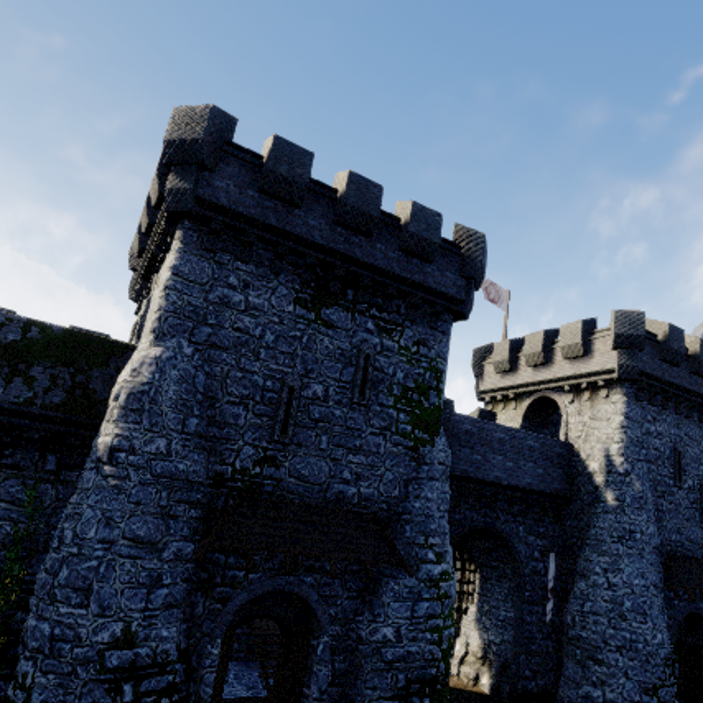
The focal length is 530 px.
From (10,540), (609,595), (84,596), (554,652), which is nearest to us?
(84,596)

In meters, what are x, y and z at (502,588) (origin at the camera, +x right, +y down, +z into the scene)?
(7.01, 10.85, 23.58)

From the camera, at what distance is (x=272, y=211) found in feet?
53.4

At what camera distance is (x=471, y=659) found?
78.4 feet

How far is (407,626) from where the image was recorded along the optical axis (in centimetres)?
1560

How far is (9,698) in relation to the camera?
39.5 ft

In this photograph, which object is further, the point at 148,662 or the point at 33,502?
the point at 33,502

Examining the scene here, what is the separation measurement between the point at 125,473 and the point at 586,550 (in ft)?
63.8

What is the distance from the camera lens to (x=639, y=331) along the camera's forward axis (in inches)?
913

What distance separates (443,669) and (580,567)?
9.88 meters

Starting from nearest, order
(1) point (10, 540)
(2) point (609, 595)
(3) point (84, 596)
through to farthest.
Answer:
(3) point (84, 596) < (1) point (10, 540) < (2) point (609, 595)

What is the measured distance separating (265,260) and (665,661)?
21678mm

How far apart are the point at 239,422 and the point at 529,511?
49.4ft

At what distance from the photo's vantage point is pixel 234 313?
15.7 m

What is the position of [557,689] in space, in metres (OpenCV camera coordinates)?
(9.15, 14.90, 22.51)

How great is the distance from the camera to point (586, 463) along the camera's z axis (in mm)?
24182

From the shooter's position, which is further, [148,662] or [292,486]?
[292,486]

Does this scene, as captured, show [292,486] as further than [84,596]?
Yes

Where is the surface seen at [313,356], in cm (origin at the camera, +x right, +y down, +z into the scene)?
(-112, 15, 1658)

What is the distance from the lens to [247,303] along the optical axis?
1591cm

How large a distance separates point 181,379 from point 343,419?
5016 mm

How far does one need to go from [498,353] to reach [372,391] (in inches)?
609

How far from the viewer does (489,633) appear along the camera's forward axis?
77.4 feet
